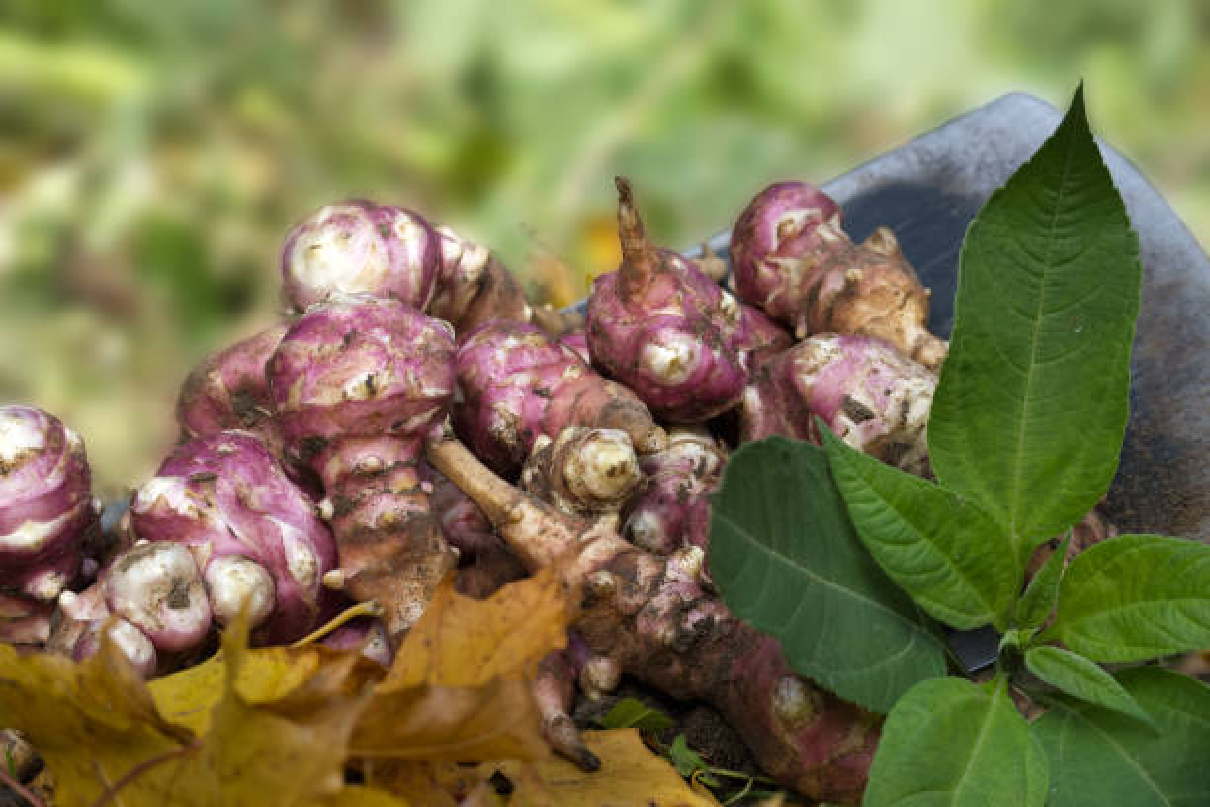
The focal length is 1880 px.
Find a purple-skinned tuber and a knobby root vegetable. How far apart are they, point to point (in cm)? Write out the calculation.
Purple-skinned tuber: pixel (370, 442), depth ≈ 42.0 cm
Knobby root vegetable: pixel (679, 637), depth ≈ 40.6 cm
Difference in the image plane ≈ 8.0 cm
Depth difference = 42.0 - 40.6 = 1.4 cm
Straight-line distance = √(difference in the image plane² + depth difference²) = √(8.0² + 1.4²) = 8.1 cm
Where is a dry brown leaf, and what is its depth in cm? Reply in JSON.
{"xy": [467, 679], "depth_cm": 35.7}
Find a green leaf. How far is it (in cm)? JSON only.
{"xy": [1040, 345], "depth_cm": 37.9}
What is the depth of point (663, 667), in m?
0.41
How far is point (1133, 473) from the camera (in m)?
0.50
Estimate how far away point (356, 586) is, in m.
0.42
